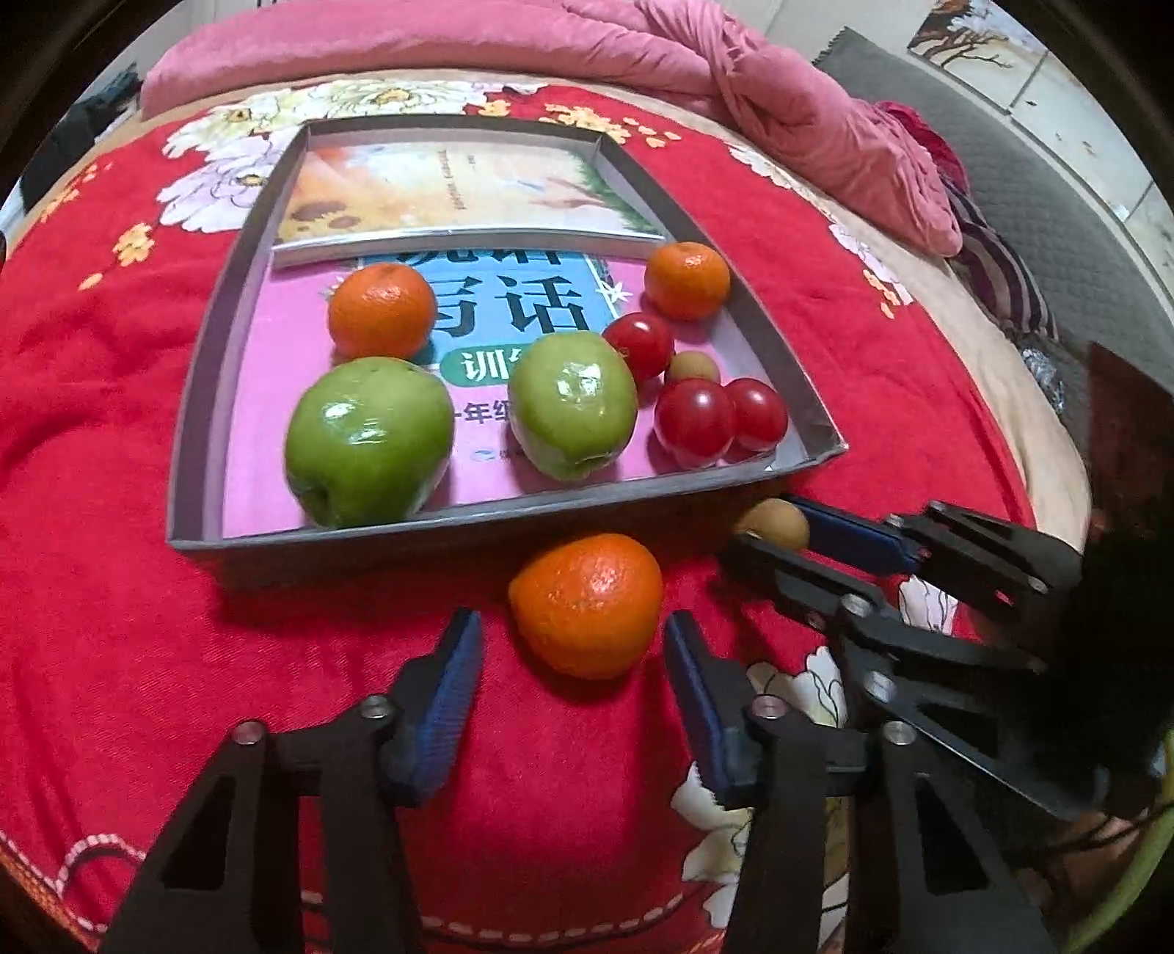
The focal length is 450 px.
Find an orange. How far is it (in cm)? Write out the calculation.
Location: (585, 604)
Edges: (520, 632), (662, 587)
Size in the image = √((662 - 520)² + (632 - 587)²) = 149 px
Actual size ≈ 3.9 cm
Distance from the camera = focal length · actual size / size in the image = 450 · 3.9 / 149 = 11.8 cm
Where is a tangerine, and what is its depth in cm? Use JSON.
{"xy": [687, 276], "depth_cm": 18.6}
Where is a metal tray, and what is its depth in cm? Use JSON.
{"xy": [743, 332], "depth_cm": 19.9}
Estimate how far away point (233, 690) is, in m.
0.091
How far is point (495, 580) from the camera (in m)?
0.133
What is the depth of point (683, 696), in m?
0.096
